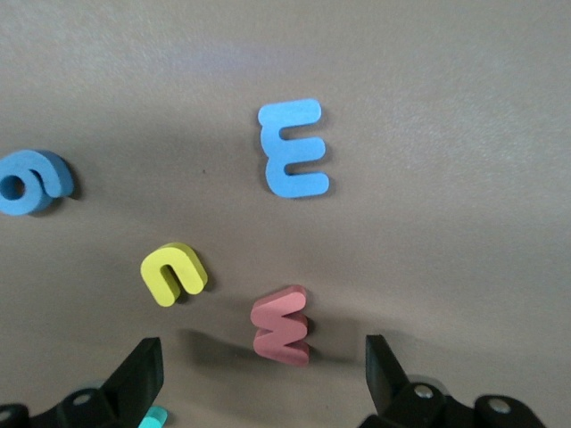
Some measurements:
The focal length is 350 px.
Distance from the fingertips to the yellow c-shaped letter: 5.9 cm.
